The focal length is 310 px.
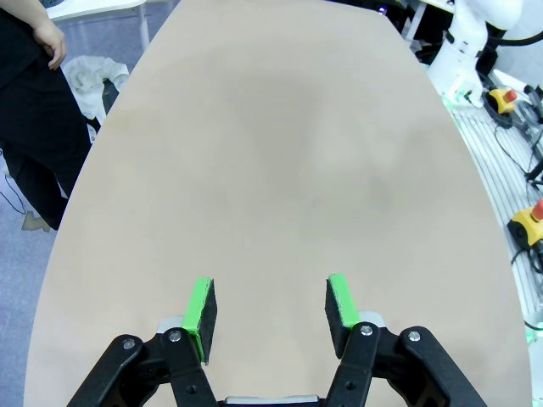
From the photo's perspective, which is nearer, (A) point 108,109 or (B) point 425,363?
(B) point 425,363

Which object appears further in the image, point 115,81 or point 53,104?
point 115,81

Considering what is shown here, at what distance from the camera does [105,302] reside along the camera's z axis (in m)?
0.270

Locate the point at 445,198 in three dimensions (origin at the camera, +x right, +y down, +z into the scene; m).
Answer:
(0.250, -0.015, 0.389)

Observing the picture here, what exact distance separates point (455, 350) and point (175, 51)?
651mm

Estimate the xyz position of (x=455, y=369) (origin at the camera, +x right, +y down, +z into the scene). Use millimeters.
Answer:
(58, 50, 75)

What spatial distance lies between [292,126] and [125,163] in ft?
0.770

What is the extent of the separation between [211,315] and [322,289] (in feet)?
0.652

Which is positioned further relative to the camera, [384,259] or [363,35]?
[363,35]

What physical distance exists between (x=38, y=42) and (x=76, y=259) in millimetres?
559

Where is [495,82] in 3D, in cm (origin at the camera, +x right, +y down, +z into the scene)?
(88.9, -49.8, 90.5)

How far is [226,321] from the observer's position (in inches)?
10.89

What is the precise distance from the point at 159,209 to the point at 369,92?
15.86 inches

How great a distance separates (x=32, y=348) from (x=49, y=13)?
103.1 centimetres

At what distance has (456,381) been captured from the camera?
0.227 ft

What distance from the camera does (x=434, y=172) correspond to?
415mm

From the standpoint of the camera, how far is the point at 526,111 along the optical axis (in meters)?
0.770

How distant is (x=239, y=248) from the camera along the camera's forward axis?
31.9 cm

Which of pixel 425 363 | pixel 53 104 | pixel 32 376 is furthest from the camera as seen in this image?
pixel 53 104

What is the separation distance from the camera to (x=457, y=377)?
0.232 feet

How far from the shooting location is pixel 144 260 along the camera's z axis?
0.981 feet

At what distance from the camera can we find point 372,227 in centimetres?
35.0

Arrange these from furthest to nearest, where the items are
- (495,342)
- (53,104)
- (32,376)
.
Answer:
(53,104) > (495,342) > (32,376)
